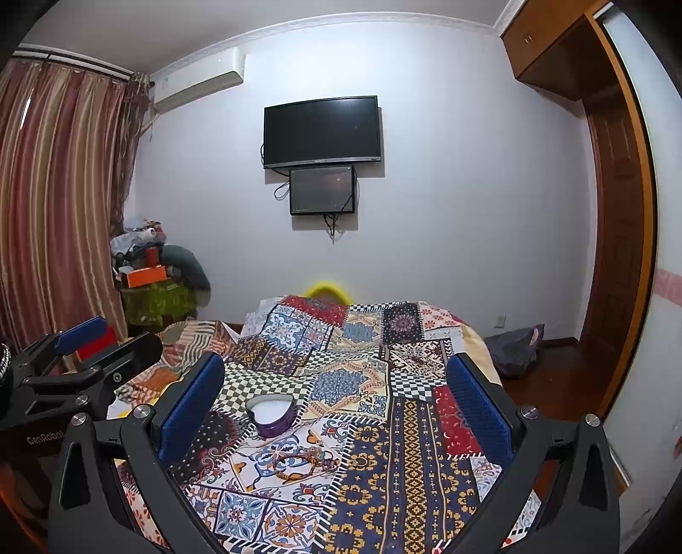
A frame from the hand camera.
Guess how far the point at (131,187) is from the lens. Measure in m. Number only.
1.72
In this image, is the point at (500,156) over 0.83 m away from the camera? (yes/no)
yes
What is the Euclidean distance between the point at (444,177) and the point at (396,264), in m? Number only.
0.63
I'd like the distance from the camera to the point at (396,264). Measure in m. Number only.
1.60
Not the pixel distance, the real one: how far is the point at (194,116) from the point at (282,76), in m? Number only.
0.76
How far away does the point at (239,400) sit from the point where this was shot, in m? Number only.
0.50
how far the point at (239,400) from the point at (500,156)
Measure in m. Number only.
1.85
